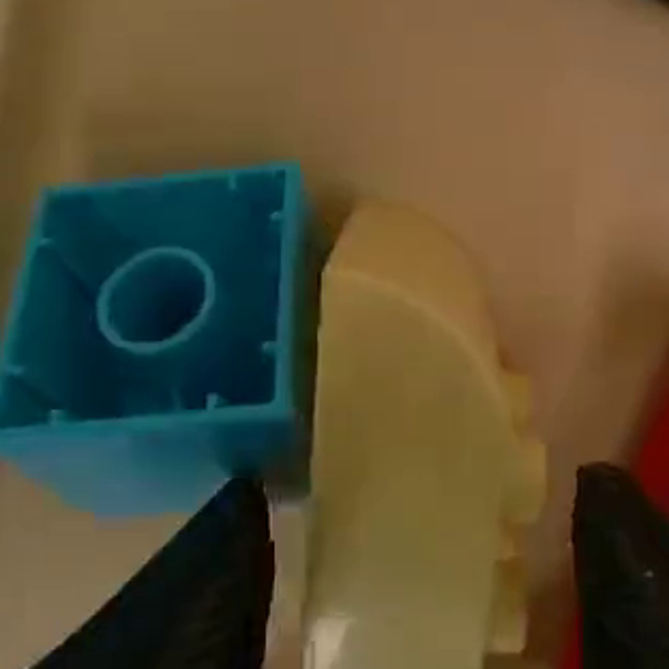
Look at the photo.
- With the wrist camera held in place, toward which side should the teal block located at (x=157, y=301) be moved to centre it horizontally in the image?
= right
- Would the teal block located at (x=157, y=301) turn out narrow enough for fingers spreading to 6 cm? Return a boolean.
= True
